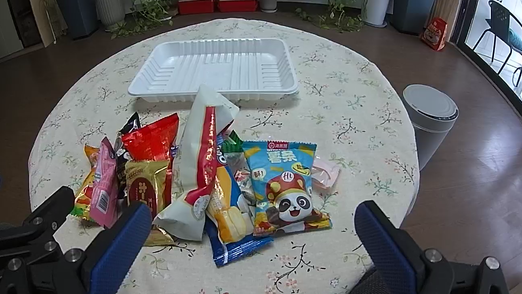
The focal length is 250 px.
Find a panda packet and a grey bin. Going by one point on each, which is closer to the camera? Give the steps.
Panda packet: at (279, 166), depth ≈ 24.5 cm
Grey bin: at (432, 111), depth ≈ 63.6 cm
Compare the depths: 24.5 < 63.6
Closer to the camera: panda packet
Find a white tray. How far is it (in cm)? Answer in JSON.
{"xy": [243, 69], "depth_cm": 46.2}
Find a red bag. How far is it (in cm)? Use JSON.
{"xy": [434, 34], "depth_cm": 165.5}
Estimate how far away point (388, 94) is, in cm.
40.6
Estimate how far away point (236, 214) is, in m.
0.23
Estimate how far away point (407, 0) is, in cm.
164.7
